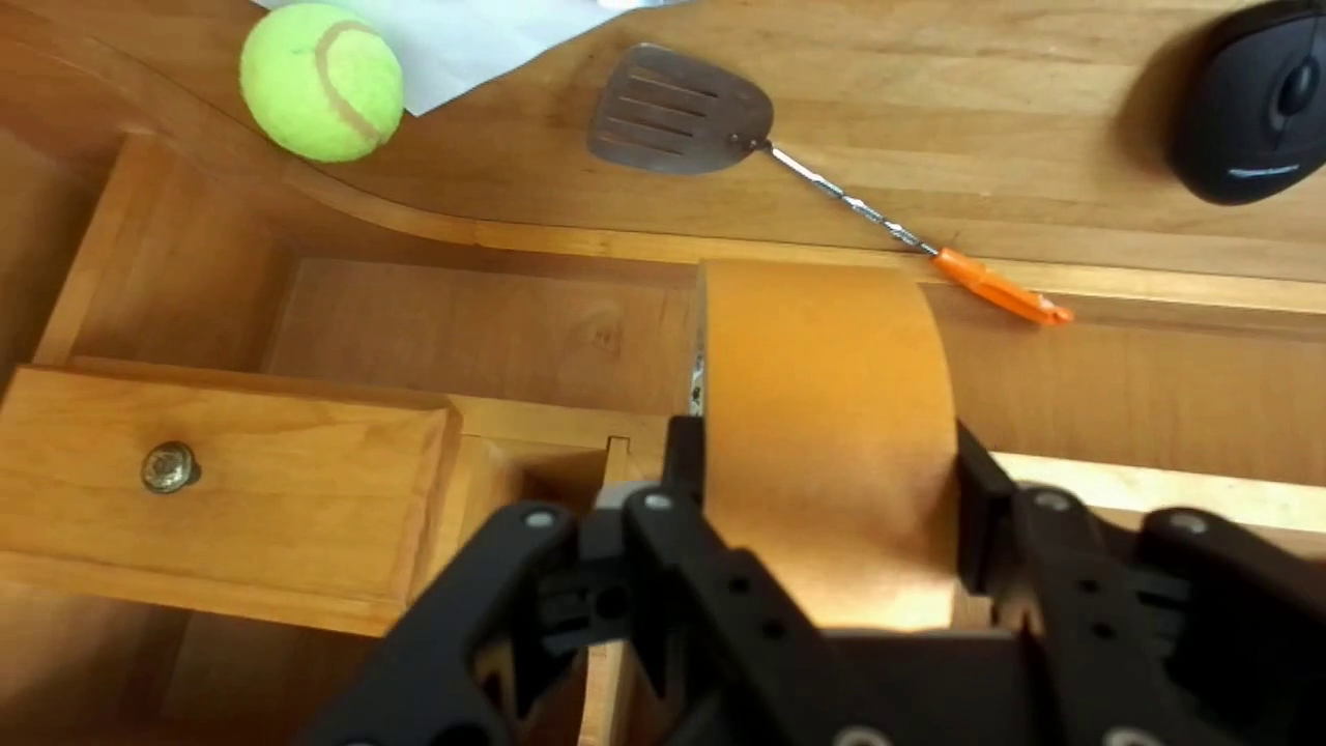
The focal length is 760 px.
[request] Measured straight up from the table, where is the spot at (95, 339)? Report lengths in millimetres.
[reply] 114
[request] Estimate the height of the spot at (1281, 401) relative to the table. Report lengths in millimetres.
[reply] 57
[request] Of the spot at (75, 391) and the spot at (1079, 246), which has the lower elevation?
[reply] spot at (1079, 246)
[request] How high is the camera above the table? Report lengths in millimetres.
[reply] 232
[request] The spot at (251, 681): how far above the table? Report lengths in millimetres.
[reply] 272
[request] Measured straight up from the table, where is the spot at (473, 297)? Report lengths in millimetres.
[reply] 22
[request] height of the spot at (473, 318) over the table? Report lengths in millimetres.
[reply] 36
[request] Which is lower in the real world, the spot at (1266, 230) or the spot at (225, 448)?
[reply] spot at (1266, 230)
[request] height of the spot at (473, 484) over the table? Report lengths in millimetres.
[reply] 172
